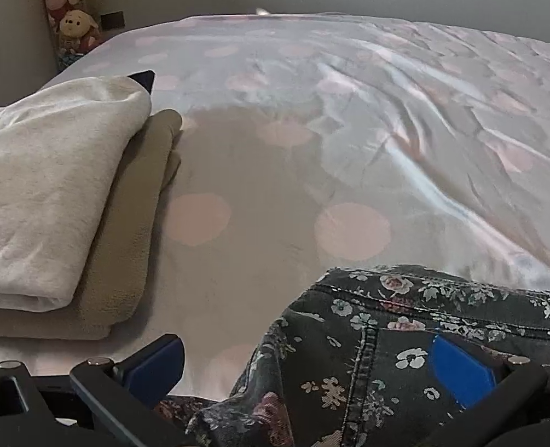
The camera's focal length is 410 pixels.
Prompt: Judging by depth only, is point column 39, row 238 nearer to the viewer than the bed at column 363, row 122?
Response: Yes

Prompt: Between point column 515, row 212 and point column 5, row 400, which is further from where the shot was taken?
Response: point column 515, row 212

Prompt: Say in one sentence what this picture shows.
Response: A gripper is positioned at a dark flower-patterned garment on a bed, with other cloth items nearby.

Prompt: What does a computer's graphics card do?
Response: It processes and produces the images shown on the screen.

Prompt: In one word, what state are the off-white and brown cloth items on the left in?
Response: Folded

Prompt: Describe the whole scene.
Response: A bed is covered with a pale sheet that has large pink dots. A neat stack of cloth items in off-white and brown sits on the left, and a dark floral garment lies at the front between the gripper's blue-padded fingers. A soft toy can be seen in the far left corner.

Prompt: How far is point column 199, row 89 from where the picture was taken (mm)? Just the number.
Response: 622

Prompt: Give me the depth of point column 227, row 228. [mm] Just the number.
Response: 379

